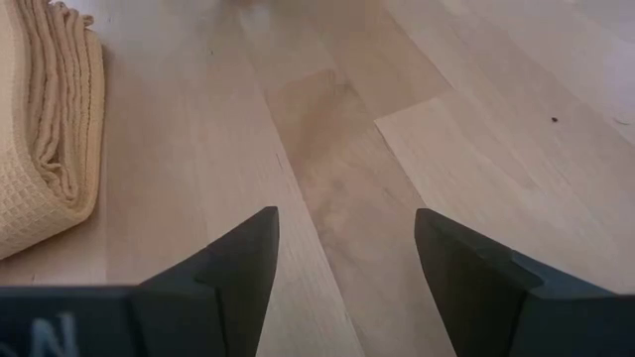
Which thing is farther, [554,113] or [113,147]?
[113,147]

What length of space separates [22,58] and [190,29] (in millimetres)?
101

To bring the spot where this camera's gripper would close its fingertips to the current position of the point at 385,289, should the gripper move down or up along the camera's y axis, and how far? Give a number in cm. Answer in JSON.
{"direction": "down", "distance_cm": 2.3}

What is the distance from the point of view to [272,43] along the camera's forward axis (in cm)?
21.0

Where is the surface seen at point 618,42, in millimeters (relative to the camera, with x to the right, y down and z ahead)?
(163, -76, 175)

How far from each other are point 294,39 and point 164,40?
9.6cm

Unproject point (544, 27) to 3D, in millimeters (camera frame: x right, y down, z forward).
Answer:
(132, -91, 188)

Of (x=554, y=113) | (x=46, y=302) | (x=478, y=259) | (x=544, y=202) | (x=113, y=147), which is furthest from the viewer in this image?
(x=113, y=147)

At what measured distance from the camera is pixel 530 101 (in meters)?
0.161

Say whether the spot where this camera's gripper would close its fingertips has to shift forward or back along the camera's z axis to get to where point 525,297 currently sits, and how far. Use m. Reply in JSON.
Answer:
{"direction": "back", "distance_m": 0.053}

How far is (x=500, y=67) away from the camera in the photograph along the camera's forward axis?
17.5cm

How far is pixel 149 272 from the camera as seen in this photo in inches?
5.39

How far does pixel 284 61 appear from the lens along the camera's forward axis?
0.198 meters

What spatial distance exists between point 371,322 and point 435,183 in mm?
66

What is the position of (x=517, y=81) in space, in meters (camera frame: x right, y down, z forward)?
(0.104, -0.052, 0.168)

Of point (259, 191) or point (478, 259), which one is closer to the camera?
point (478, 259)

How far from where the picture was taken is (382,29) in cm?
20.4

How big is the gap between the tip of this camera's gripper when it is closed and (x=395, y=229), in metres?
0.032

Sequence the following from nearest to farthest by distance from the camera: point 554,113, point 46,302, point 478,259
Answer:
point 46,302 < point 478,259 < point 554,113

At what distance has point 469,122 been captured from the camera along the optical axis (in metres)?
0.158

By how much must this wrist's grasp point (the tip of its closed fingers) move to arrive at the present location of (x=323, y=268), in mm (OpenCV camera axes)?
(-10, 17, 20)

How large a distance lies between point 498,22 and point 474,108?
0.247ft

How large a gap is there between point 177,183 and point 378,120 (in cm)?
10.7

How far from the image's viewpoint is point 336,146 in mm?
160

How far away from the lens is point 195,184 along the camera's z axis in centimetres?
15.8
